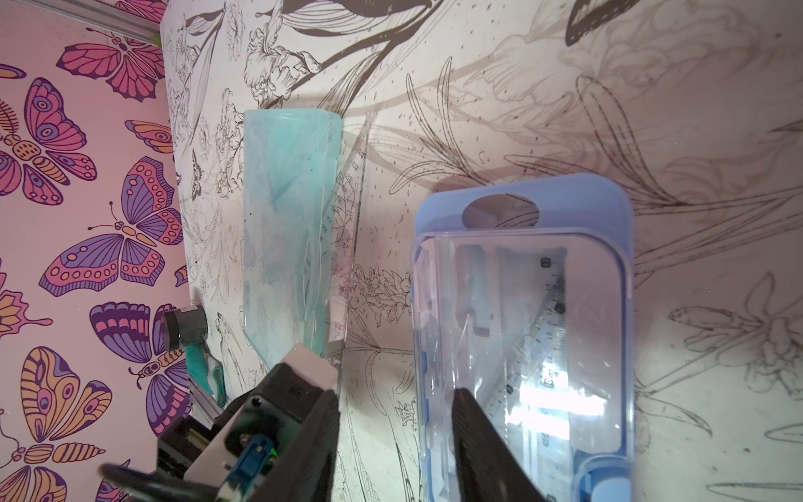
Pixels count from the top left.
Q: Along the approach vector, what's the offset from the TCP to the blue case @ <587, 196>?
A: 49mm.
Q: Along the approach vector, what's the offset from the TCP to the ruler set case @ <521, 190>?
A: 67mm.
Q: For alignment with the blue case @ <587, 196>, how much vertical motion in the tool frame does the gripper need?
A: 53mm up.
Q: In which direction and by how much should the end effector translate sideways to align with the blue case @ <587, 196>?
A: 78mm right.
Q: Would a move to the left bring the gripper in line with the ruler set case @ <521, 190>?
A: No.
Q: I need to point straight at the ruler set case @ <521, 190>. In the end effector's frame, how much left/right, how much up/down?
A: 58mm right; 51mm up.
